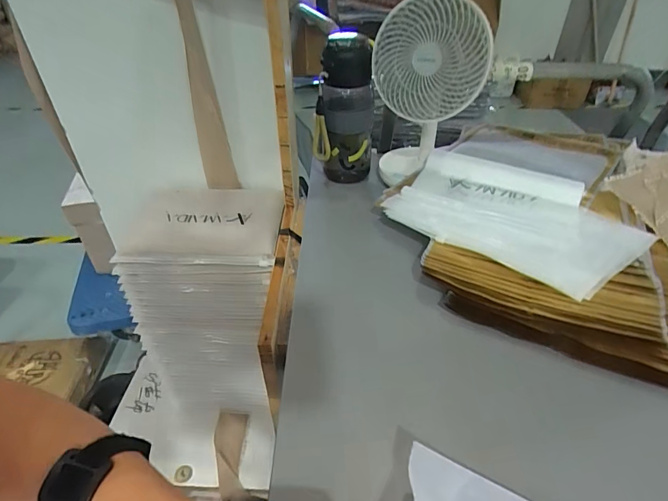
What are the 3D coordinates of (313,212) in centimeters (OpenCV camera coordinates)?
(-3.3, -6.1, 64.4)

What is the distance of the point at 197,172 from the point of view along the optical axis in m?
0.68

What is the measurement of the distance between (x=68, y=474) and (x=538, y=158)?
71.0 centimetres

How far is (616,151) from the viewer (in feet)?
2.26

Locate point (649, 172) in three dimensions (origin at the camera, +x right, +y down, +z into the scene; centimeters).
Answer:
(47.0, -11.7, 60.1)

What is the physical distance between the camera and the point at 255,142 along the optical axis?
62.9 cm

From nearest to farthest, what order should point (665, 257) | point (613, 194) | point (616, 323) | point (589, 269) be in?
point (616, 323) < point (589, 269) < point (665, 257) < point (613, 194)

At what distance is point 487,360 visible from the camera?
44.6 cm

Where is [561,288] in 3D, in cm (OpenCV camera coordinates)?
(24.6, 4.2, 43.7)

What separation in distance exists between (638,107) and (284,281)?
29.56 inches

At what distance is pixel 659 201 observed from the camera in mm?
568

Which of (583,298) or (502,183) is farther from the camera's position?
(502,183)

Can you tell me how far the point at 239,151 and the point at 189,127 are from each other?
8.4 cm

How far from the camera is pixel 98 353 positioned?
1.21m

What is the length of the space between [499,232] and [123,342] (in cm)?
118.0

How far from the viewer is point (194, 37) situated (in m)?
0.48

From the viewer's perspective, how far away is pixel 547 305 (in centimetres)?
42.9

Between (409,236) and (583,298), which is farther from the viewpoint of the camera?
(409,236)

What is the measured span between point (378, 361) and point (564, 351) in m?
0.20

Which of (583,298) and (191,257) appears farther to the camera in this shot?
(191,257)

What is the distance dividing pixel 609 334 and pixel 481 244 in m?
0.16

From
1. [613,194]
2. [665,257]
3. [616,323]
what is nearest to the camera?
[616,323]

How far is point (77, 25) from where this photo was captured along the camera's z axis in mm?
516
